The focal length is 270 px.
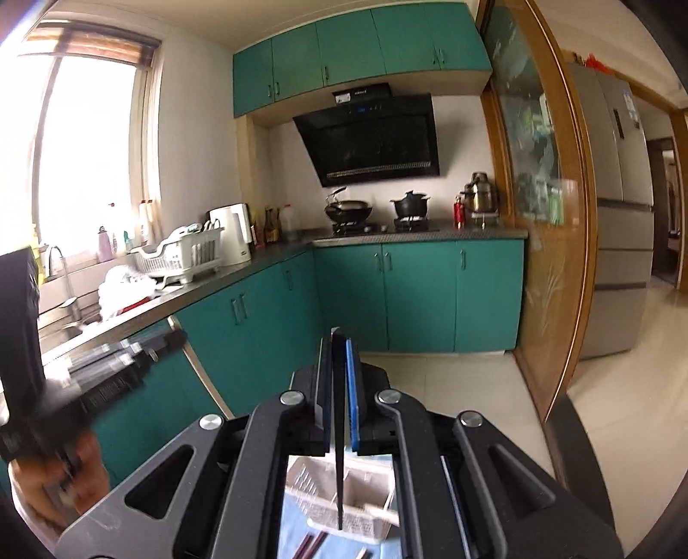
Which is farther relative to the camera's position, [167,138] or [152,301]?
[167,138]

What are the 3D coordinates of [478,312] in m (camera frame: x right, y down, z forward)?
(0.821, 0.199, 1.415)

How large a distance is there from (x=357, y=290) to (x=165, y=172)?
132.8cm

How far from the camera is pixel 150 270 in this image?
34.67 inches

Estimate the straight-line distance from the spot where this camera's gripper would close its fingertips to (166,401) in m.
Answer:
0.771

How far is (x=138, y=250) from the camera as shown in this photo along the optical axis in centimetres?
85.6

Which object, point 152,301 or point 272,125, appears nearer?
point 152,301

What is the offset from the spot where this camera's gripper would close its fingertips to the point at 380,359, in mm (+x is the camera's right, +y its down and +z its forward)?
(257, 480, 1519)

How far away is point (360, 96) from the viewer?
4.758 feet

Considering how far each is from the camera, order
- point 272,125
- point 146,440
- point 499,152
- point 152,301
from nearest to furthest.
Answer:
1. point 146,440
2. point 152,301
3. point 499,152
4. point 272,125

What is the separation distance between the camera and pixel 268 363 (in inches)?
44.84

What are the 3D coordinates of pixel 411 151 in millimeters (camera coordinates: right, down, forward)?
(480, -862, 1594)

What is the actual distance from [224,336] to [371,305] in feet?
3.097

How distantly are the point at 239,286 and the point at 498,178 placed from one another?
5.871ft

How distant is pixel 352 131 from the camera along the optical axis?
1.563 metres

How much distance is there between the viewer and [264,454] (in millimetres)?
54

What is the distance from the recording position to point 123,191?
960 millimetres

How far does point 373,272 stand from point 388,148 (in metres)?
0.853

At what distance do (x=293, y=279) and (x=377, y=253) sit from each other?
1.636 ft

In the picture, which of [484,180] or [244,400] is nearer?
[244,400]

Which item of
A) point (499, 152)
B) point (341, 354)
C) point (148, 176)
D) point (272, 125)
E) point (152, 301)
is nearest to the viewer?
point (341, 354)

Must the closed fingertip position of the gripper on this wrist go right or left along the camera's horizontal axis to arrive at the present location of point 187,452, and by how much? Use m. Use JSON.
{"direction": "left", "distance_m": 0.043}

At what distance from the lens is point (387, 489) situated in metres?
0.266

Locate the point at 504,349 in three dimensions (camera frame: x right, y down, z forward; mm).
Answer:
(1052, 452, 1421)

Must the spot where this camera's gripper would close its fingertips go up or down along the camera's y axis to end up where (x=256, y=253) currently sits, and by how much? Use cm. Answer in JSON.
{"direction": "up", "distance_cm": 17.7}

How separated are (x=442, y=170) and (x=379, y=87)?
75.3 cm

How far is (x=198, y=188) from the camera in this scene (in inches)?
54.15
